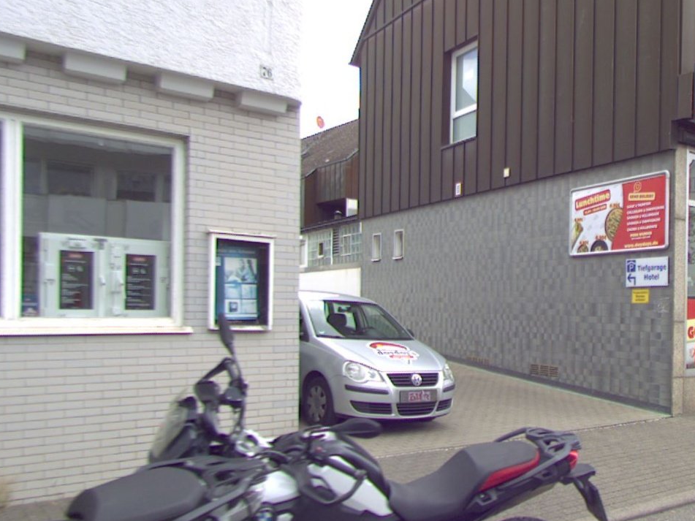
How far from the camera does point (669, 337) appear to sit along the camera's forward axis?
9625 mm

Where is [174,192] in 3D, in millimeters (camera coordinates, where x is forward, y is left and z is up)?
(6146, 1340, 510)

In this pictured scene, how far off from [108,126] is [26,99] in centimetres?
57

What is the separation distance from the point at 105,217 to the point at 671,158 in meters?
7.47

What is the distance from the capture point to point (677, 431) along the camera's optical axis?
26.7 feet

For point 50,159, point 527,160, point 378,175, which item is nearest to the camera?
point 50,159

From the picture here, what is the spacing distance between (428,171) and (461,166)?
1.31 m

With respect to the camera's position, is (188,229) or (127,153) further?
(127,153)

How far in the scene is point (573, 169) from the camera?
11.6 metres

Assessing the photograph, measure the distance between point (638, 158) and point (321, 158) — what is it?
101ft

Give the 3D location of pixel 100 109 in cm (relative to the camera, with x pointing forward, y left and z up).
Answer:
(581, 177, 106)

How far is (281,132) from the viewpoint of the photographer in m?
6.56

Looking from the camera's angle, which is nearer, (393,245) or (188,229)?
(188,229)

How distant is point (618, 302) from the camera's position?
1057 cm

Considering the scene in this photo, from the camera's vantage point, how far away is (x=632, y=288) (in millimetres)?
10313

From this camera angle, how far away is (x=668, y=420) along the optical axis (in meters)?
8.81

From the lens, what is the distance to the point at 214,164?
20.5 feet

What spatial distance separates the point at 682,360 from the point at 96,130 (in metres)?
7.80

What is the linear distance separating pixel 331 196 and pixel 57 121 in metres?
32.1

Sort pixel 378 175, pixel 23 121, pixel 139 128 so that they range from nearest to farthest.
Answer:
pixel 23 121 → pixel 139 128 → pixel 378 175

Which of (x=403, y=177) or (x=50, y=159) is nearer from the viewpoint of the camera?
(x=50, y=159)

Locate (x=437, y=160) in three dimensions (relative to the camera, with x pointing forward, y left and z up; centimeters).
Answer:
(1551, -194, 206)

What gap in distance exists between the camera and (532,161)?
1243 centimetres
